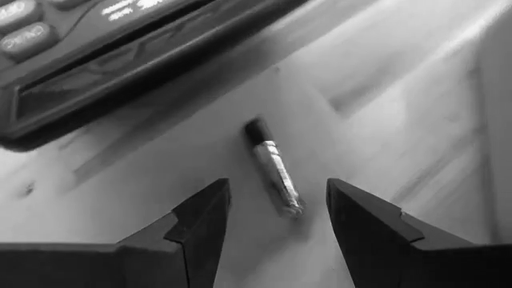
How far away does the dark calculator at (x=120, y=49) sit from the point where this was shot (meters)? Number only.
0.087
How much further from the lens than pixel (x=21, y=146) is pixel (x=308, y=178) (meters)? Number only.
0.049
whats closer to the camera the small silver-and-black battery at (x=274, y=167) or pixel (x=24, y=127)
pixel (x=24, y=127)
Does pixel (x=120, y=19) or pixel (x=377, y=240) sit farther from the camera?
pixel (x=120, y=19)
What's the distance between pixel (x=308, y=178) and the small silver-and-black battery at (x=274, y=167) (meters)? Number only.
0.017
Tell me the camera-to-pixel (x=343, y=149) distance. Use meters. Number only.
0.121
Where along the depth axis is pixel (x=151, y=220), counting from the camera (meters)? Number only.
0.104
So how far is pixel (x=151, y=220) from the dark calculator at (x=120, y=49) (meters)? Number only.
0.065
